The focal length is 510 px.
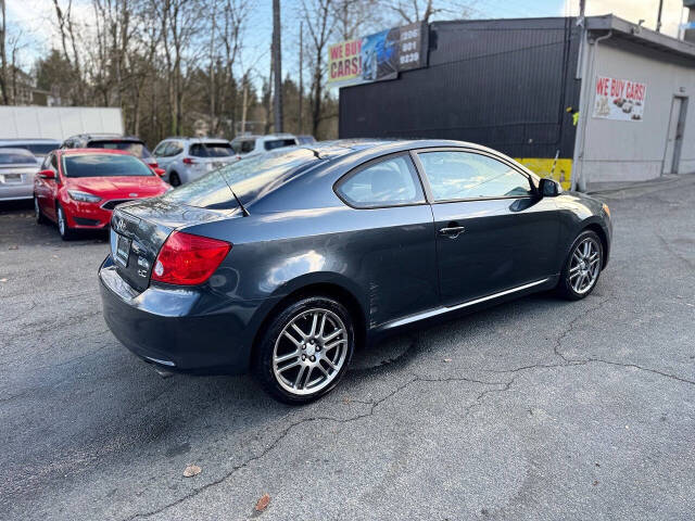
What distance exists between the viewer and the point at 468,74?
1617 centimetres

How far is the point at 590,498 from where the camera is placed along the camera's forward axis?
7.61 ft

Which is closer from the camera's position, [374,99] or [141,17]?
[374,99]

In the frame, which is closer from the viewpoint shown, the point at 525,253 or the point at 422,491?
the point at 422,491

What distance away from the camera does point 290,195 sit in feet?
10.1

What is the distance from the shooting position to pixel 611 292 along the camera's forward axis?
518 cm

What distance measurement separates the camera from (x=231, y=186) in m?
3.45

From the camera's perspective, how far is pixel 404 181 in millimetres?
3549

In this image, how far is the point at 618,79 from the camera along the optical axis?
1415 cm

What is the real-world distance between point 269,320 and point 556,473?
1688 millimetres

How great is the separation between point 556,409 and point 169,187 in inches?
304

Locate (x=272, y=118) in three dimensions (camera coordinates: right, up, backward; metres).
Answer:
(-6.21, 11.67, -41.62)

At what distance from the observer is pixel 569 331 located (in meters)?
4.19

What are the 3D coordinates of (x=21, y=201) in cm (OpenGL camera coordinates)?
(-707, 128, -1096)

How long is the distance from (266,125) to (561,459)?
38118 mm

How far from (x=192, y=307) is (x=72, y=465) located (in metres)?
1.00

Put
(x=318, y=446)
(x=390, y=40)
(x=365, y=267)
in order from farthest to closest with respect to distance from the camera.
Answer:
(x=390, y=40) → (x=365, y=267) → (x=318, y=446)

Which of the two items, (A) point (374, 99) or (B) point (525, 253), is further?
(A) point (374, 99)

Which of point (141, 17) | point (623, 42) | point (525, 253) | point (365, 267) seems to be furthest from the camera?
point (141, 17)

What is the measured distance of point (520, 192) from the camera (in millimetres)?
4277

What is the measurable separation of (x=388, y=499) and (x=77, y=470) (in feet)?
5.13

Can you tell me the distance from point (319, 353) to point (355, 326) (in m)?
0.35

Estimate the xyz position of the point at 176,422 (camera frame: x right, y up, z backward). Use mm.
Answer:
(-1005, -954, -2971)
